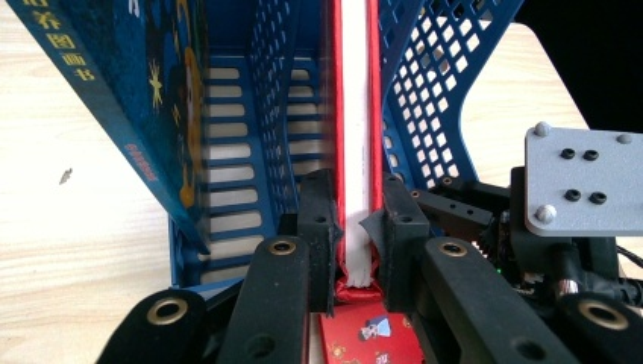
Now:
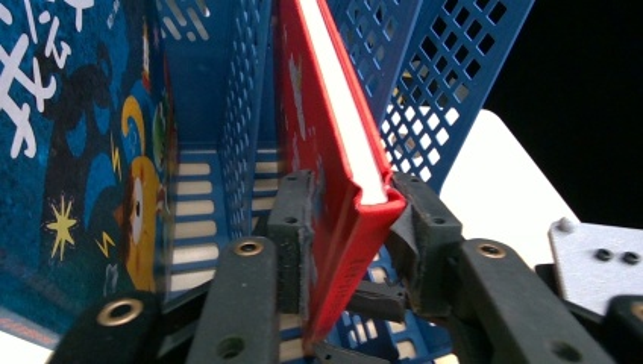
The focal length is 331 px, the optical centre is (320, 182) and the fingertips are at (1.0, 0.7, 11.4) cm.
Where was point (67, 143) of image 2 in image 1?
[152, 13]
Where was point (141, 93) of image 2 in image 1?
out of view
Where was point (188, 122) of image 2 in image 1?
[218, 24]
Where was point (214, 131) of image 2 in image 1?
[243, 36]
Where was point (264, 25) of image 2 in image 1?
out of view
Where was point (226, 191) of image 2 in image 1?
[256, 95]
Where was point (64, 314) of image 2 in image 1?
[161, 157]
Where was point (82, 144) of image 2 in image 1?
[159, 19]
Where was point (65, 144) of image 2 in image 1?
[151, 14]
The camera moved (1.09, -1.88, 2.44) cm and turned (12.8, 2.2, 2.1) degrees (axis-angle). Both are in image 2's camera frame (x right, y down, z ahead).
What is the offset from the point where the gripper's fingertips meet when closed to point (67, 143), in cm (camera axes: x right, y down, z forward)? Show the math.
Match in image 1: (152, 13)
Lens distortion: small
With the camera's turn undone = (152, 13) rotated by (-12.8, -2.2, -2.1) degrees = (146, 102)
Shift in x = 146 - 67 = 79 px
Pixels from centre = 146 - 320 = -174 px
Depth = (focal length * move right - pixels from centre * move ahead) / shift = (331 * 1.09 - (-174) * 2.44) / 79 = (360.79 - (-424.56)) / 79 = 785.35 / 79 = 9.9 cm
Right of the camera = (x - centre x) * depth / focal length = (67 - 320) * 9.9 / 331 = -7.6 cm
Down from the camera = (y - centre y) * depth / focal length = (143 - 182) * 9.9 / 331 = -1.2 cm
From the fingertips = (right, down, depth) - fingertips = (-7.6, -1.2, 9.9) - (1.0, 0.7, 11.4) = (-8.6, -1.9, -1.5) cm
If I closed now, would that point be between the fingertips? no
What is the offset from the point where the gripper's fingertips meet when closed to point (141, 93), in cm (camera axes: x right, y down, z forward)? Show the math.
Match in image 1: out of view, so can't triangulate
Depth by eye: about 18.7 cm
Right of the camera = (x - centre x) * depth / focal length = (141 - 320) * 18.7 / 331 = -10.1 cm
Down from the camera = (y - centre y) * depth / focal length = (93 - 182) * 18.7 / 331 = -5.0 cm
From the fingertips = (right, down, depth) - fingertips = (-10.1, -5.0, 18.7) - (1.0, 0.7, 11.4) = (-11.1, -5.7, 7.3) cm
If I closed now, would that point be between the fingertips? no
